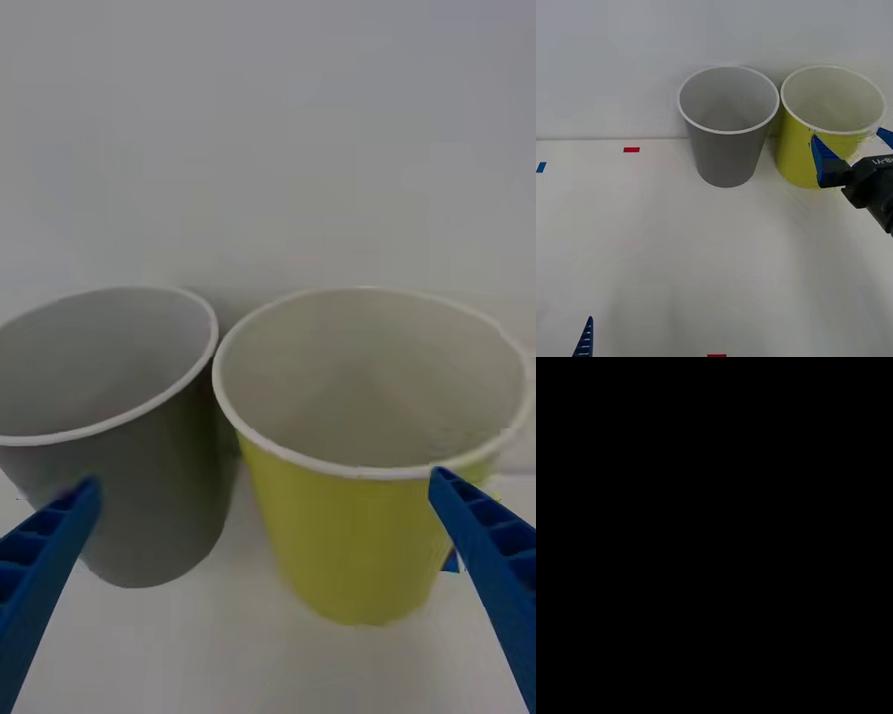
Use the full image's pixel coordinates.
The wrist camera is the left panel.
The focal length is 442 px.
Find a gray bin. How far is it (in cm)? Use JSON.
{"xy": [135, 501], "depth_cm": 32.5}
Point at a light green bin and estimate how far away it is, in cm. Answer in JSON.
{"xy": [346, 545], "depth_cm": 27.8}
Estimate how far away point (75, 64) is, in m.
0.33
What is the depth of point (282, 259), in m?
0.38
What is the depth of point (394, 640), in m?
0.35
